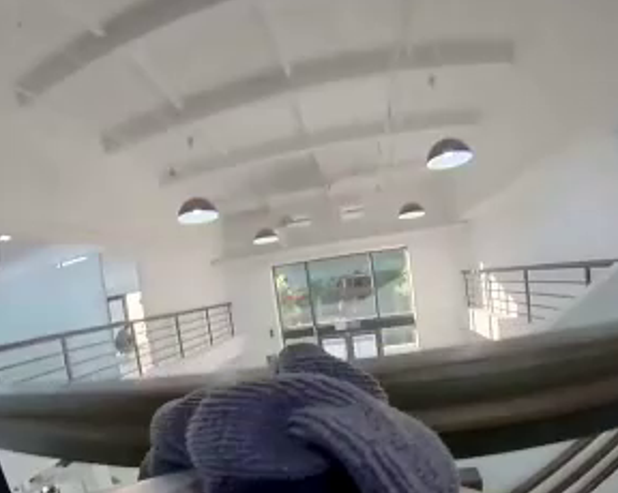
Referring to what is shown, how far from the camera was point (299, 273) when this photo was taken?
7282 millimetres

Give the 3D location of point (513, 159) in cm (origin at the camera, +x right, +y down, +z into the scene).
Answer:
(260.5, -120.8, 387.2)

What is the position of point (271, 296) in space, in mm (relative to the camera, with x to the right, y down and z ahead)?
(-856, 1126, 7283)

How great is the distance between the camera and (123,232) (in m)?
4.400

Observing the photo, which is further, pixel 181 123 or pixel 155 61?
pixel 181 123

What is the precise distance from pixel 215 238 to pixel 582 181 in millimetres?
6616

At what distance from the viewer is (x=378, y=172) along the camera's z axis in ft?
19.698

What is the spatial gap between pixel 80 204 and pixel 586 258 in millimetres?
5714

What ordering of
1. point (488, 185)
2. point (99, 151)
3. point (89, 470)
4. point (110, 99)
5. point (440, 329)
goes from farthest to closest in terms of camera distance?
point (440, 329) > point (488, 185) > point (99, 151) > point (110, 99) > point (89, 470)

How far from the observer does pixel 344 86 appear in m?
3.832

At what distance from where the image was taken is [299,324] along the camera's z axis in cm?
724.9

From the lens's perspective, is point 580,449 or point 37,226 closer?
point 580,449

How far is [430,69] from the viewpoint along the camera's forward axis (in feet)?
11.625

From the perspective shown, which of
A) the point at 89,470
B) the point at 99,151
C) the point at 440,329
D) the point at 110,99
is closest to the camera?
the point at 89,470

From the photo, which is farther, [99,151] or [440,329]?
[440,329]

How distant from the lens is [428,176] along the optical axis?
645.5 cm

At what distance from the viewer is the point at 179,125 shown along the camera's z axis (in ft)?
12.568

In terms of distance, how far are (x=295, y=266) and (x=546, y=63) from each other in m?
5.767

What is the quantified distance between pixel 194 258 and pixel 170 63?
13.096 feet

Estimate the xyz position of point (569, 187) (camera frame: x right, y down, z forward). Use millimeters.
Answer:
(2637, -718, 2885)

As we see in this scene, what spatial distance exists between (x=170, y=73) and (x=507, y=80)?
12.546ft

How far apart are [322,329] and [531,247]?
15.149 feet

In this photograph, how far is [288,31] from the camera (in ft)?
9.880
